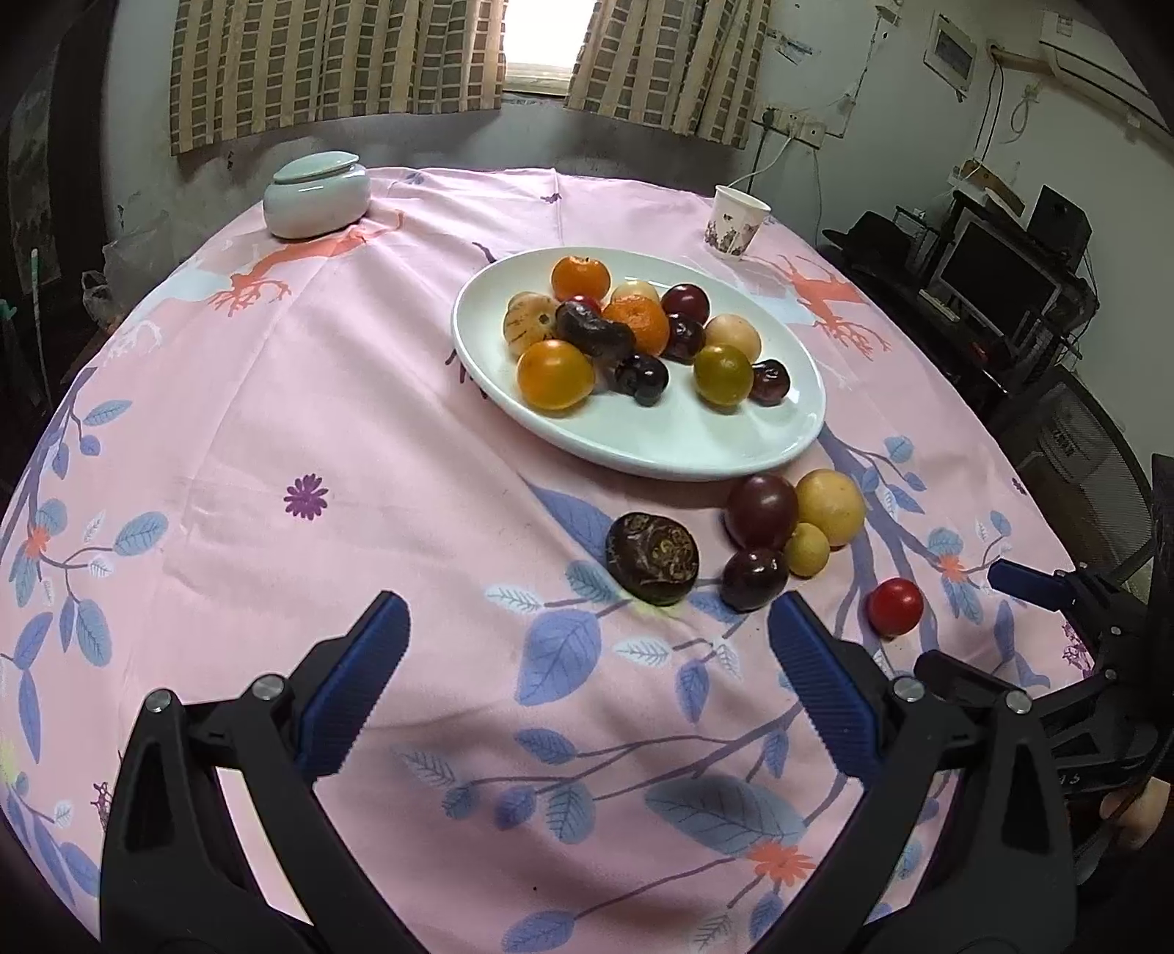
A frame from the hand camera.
For grasp planning, which is the physically smaller object: the lidded pale ceramic jar at x=318, y=195 or the wrinkled dark passion fruit at x=651, y=557?
(A) the wrinkled dark passion fruit
(B) the lidded pale ceramic jar

A

What camera-frame translation would place the lidded pale ceramic jar at x=318, y=195 exactly where the white oval plate at x=682, y=448 is (left/right, up/down, forward/back)?
(A) 34.7 centimetres to the left, 28.4 centimetres down and 10.9 centimetres back
(B) 34.7 centimetres to the left, 28.4 centimetres up and 10.9 centimetres back
(C) 34.7 centimetres to the right, 28.4 centimetres up and 10.9 centimetres back
(D) 34.7 centimetres to the right, 28.4 centimetres down and 10.9 centimetres back

D

If the robot picked up the red tomato at x=895, y=607, would it need to carry it left or right to reach the wrinkled dark passion fruit at x=651, y=557?
(A) right
(B) left

B

What 3D move in camera directions (left/right, up/down, forward/back) takes the big yellow fruit at x=830, y=509 to the position of the red tomato at x=895, y=607?
(A) 2.6 centimetres to the right, 4.8 centimetres down and 3.4 centimetres back
(B) 2.6 centimetres to the left, 4.8 centimetres up and 3.4 centimetres back
(C) 2.6 centimetres to the right, 4.8 centimetres up and 3.4 centimetres back
(D) 2.6 centimetres to the left, 4.8 centimetres down and 3.4 centimetres back

A

